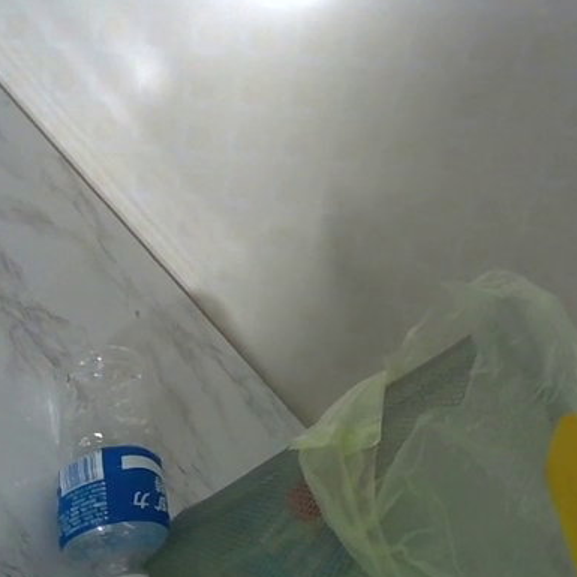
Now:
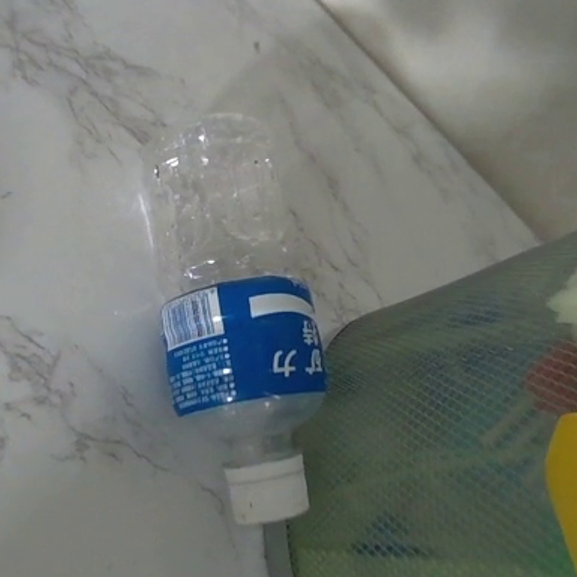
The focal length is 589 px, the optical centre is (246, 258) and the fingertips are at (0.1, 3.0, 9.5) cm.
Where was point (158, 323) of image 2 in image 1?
[54, 483]
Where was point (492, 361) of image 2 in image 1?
[267, 497]
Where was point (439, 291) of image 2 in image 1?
[247, 473]
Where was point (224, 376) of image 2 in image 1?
[100, 507]
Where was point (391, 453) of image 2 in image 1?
[207, 566]
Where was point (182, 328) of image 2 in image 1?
[74, 478]
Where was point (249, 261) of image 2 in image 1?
[123, 435]
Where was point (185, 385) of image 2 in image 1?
[72, 517]
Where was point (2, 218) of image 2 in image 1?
out of view
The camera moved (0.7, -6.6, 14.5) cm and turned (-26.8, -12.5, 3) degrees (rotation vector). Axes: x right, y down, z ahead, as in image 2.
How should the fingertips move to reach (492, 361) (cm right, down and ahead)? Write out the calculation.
Same point in image 1: (267, 497)
Lens distortion: small
Corrected for the turn = (267, 497) rotated by (26.8, 12.5, -3) degrees = (400, 207)
Disparity in y = 207 - 361 = -154 px
Pixels from centre = 207 - 258 = -51 px
Depth = (focal length * move down - pixels from centre * move ahead) / disparity = (589 * (-6.6) - (-51) * 14.5) / (-154) = (-3887.4 - (-739.5)) / (-154) = -3147.9 / (-154) = 20.4 cm
Right of the camera = (x - centre x) * depth / focal length = (492 - 246) * 20.4 / 589 = 8.5 cm
Down from the camera = (y - centre y) * depth / focal length = (361 - 258) * 20.4 / 589 = 3.6 cm
From the fingertips = (right, down, depth) - fingertips = (8.5, 3.6, 20.4) - (0.1, 3.0, 9.5) = (8.4, 0.6, 10.9) cm
Is that point where the fingertips would close? no
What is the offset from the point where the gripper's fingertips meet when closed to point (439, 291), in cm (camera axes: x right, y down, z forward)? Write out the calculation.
Same point in image 1: (247, 473)
Lens distortion: small
Corrected for the turn = (247, 473) rotated by (26.8, 12.5, -3) degrees = (380, 185)
Disparity in y = 185 - 291 = -106 px
Pixels from centre = 185 - 258 = -73 px
Depth = (focal length * move down - pixels from centre * move ahead) / disparity = (589 * (-6.6) - (-73) * 14.5) / (-106) = (-3887.4 - (-1058.5)) / (-106) = -2828.9 / (-106) = 26.7 cm
Right of the camera = (x - centre x) * depth / focal length = (439 - 246) * 26.7 / 589 = 8.7 cm
Down from the camera = (y - centre y) * depth / focal length = (291 - 258) * 26.7 / 589 = 1.5 cm
From the fingertips = (right, down, depth) - fingertips = (8.7, 1.5, 26.7) - (0.1, 3.0, 9.5) = (8.6, -1.5, 17.2) cm
Is that point where the fingertips would close? no
